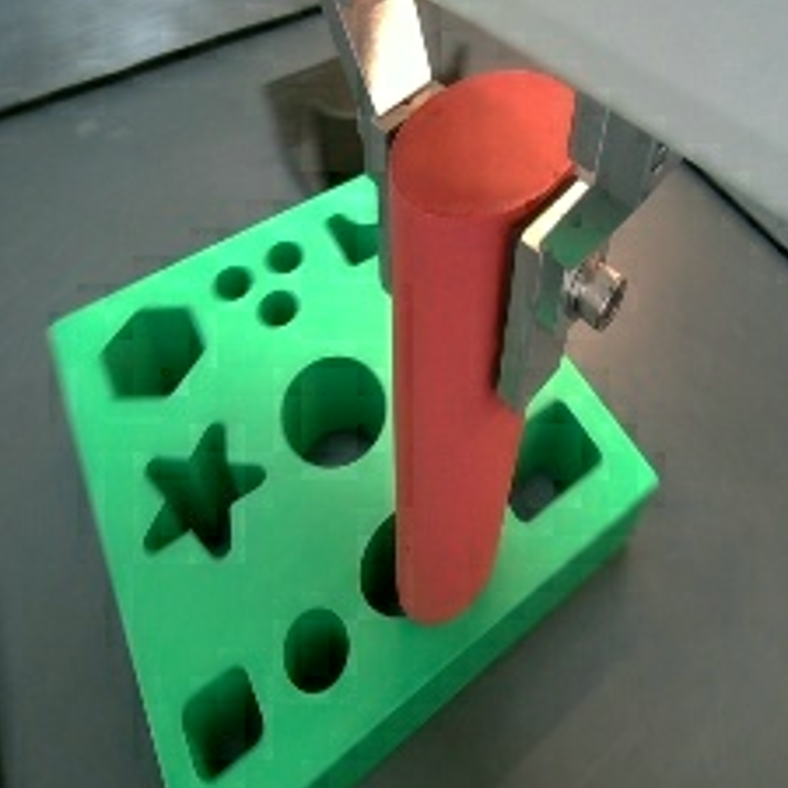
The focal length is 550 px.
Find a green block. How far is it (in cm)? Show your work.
Position in the image: (232, 408)
Opposite edges: (102, 302), (450, 695)
Size in pixels = √((450 − 102)² + (695 − 302)²) = 525 px
Physical size ≈ 24.6 cm
Distance = focal length × physical size ÷ size in pixels = 550 × 24.6 ÷ 525 = 25.8 cm
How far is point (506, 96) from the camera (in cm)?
13.2
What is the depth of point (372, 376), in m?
0.290
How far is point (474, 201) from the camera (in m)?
0.114
